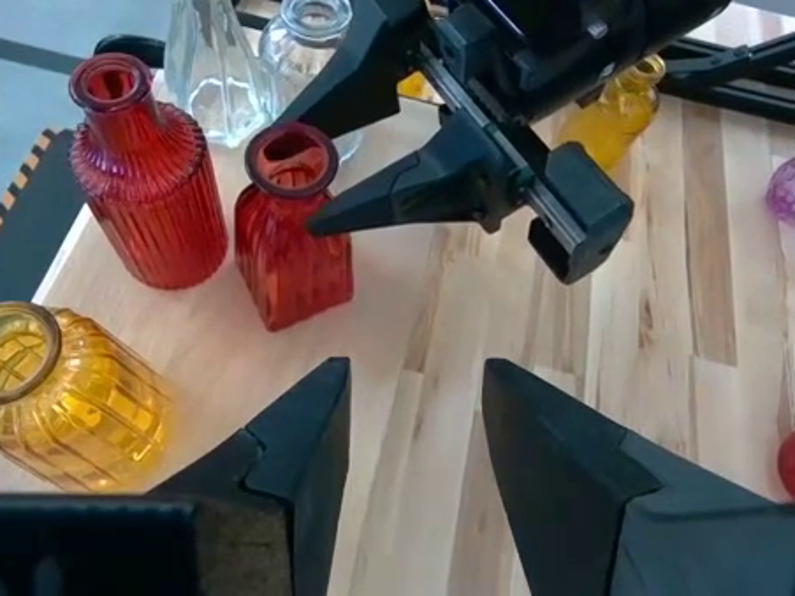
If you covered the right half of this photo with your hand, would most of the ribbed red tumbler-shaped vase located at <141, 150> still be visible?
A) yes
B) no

A

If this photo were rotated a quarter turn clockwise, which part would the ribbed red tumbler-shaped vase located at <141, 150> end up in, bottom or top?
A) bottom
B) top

B

